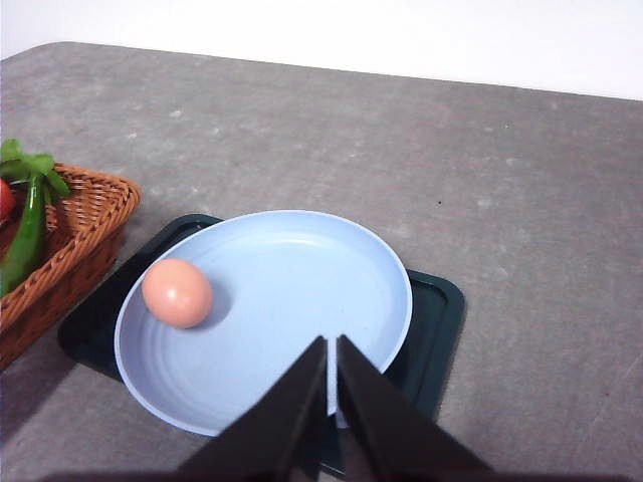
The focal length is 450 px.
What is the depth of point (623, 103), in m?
0.572
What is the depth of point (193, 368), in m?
0.300
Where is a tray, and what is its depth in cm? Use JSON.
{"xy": [418, 371], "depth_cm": 29.5}
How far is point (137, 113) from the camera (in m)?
0.609
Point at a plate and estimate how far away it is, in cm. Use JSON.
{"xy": [295, 276], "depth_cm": 35.6}
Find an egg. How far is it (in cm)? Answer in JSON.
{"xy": [177, 290], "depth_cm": 30.3}
